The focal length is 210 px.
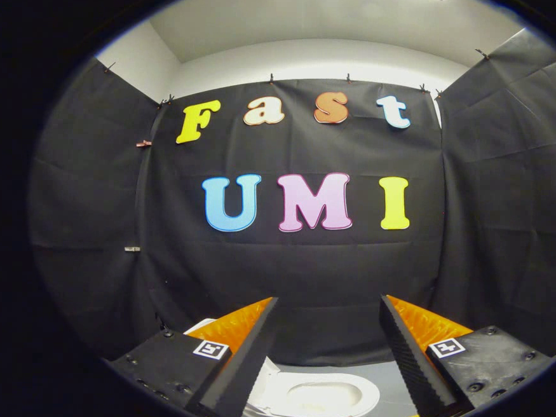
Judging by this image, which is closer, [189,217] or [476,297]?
[476,297]

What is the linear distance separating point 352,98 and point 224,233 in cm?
118.1

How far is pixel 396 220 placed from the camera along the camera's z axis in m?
0.906

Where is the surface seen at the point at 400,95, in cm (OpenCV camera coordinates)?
(76.1, -90.9, 99.4)

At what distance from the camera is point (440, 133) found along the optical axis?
2.975 feet

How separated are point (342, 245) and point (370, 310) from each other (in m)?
0.466

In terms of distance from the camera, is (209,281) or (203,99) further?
(203,99)

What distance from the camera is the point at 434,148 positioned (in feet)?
2.979

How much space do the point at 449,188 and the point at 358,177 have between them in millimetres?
547

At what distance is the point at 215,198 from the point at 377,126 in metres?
1.022

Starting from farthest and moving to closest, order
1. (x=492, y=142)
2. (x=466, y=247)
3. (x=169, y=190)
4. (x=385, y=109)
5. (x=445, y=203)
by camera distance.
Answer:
(x=169, y=190), (x=385, y=109), (x=445, y=203), (x=466, y=247), (x=492, y=142)

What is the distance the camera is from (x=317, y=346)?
0.932m

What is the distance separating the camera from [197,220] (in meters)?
1.103

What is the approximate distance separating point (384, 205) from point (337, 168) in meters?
0.327

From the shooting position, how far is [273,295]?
0.992 m

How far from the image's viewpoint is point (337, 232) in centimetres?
95.8

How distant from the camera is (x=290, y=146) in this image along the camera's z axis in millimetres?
1064

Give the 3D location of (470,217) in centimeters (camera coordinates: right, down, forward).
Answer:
(93.0, 5.1, 67.3)

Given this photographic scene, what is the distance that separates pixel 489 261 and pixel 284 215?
3.428 ft

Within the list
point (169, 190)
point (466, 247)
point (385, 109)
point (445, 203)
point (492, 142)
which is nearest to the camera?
point (492, 142)

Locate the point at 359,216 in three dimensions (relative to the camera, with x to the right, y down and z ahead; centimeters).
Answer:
(39.5, 4.5, 94.7)

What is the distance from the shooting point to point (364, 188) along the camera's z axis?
3.150 ft

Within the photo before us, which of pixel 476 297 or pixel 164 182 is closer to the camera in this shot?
pixel 476 297
